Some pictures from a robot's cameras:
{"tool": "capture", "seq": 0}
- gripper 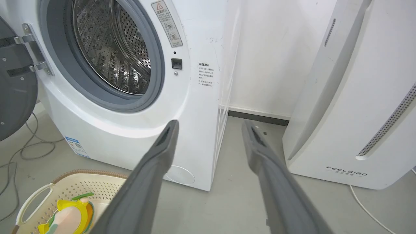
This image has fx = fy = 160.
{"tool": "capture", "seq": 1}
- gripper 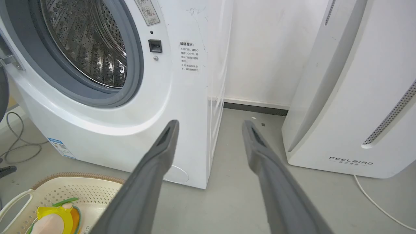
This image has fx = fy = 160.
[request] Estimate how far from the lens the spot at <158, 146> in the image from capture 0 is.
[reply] roughly 88 mm
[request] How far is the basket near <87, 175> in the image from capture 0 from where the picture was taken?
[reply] roughly 500 mm
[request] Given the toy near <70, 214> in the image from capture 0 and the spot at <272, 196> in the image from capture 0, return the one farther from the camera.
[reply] the toy near <70, 214> in the image from capture 0
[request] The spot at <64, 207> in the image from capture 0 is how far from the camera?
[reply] roughly 407 mm
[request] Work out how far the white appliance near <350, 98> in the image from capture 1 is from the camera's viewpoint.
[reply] roughly 404 mm
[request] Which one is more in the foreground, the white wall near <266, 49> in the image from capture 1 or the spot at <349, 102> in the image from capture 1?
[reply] the spot at <349, 102> in the image from capture 1
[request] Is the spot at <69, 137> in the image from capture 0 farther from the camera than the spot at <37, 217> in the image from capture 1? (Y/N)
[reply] Y
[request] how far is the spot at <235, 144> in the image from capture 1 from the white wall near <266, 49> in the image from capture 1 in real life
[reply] roughly 454 mm
